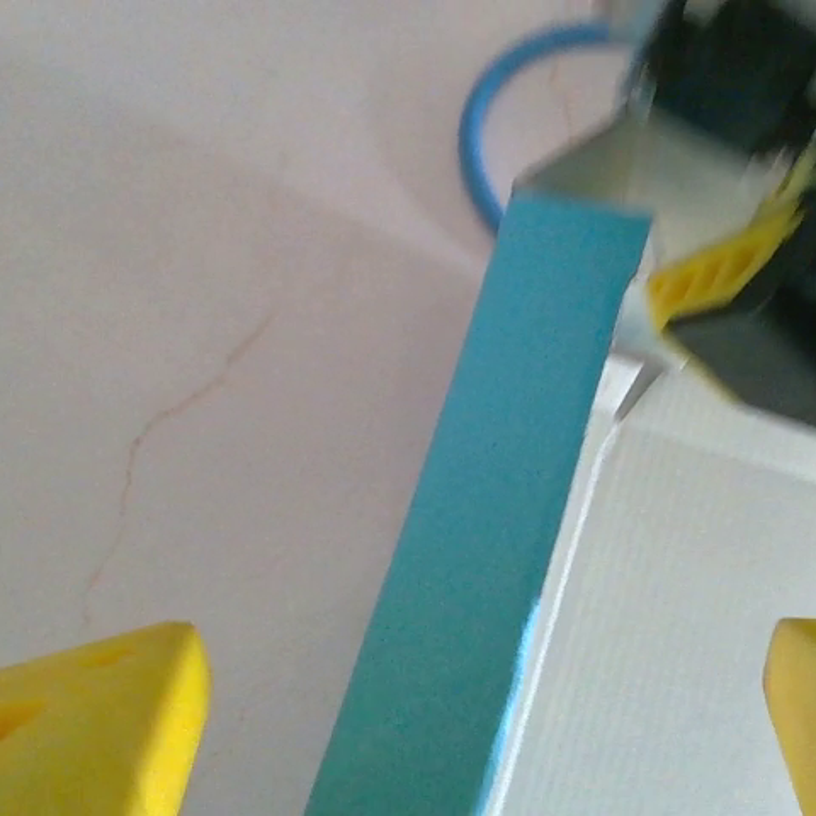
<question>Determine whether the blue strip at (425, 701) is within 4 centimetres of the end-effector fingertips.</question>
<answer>Yep</answer>
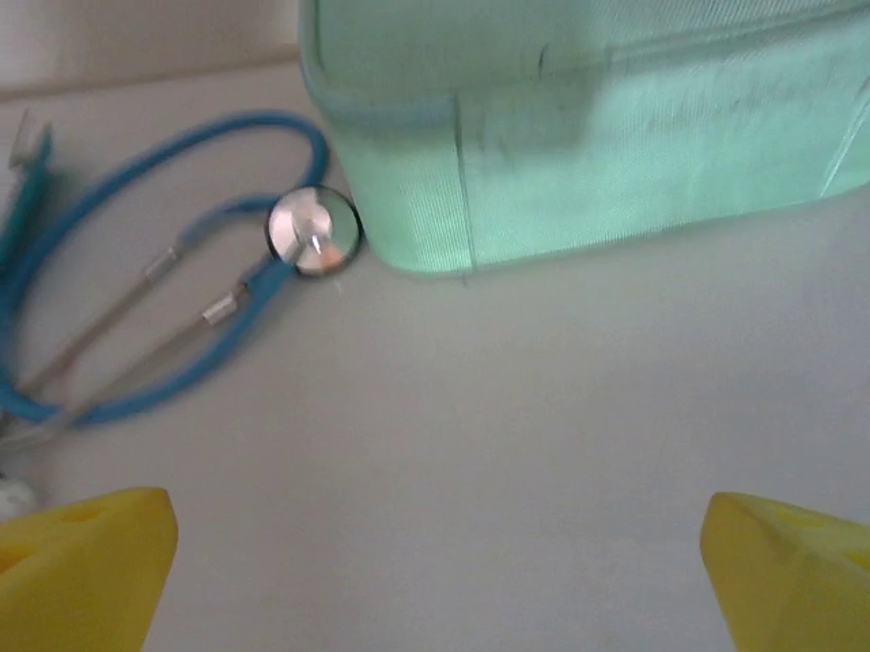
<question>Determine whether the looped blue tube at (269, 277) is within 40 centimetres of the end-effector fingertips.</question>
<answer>Yep</answer>
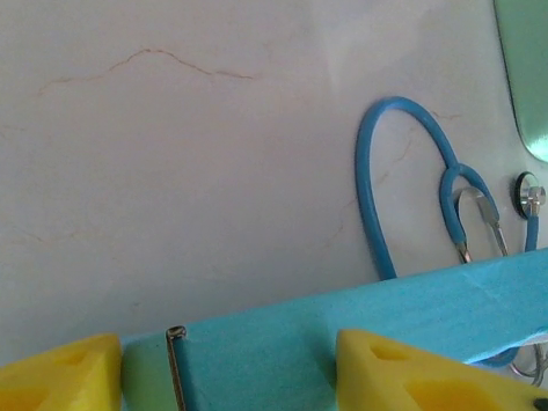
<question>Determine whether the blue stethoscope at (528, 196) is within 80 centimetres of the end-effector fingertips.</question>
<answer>Yep</answer>
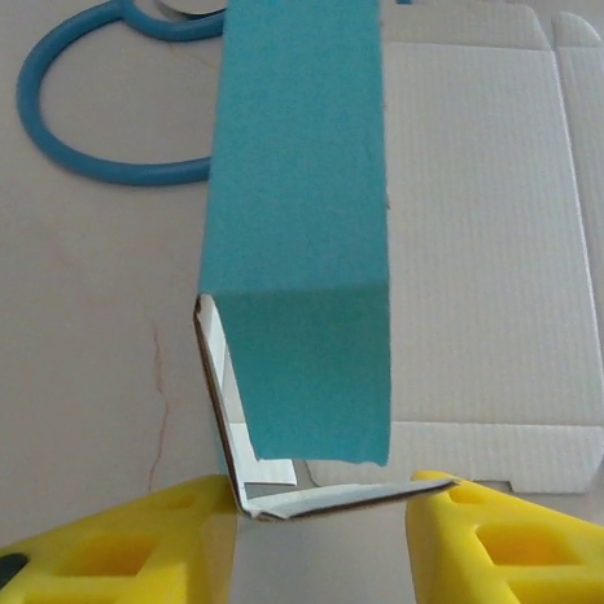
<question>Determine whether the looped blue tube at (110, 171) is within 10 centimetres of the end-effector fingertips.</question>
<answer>Nope</answer>
